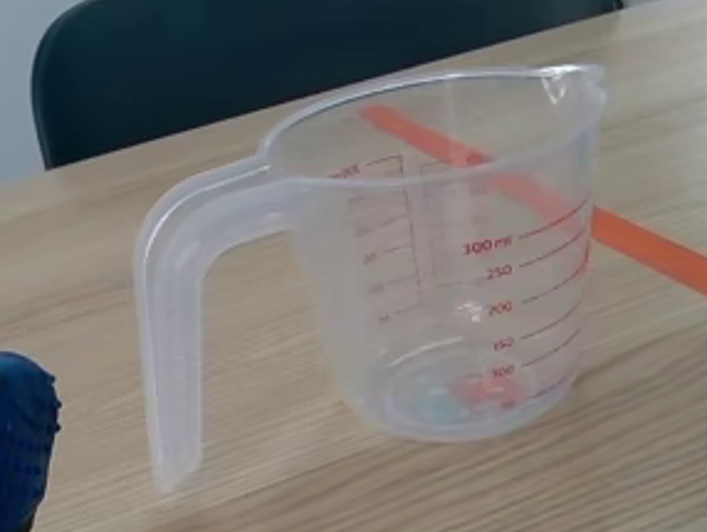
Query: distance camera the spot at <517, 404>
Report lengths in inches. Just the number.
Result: 11.0
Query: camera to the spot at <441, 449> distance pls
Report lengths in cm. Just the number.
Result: 28.5
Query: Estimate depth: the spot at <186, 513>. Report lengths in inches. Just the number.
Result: 10.8
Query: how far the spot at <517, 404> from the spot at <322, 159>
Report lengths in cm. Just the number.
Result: 9.1
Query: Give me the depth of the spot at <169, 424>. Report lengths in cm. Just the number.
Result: 26.7
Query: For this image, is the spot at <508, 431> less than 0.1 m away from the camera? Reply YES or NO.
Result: NO.
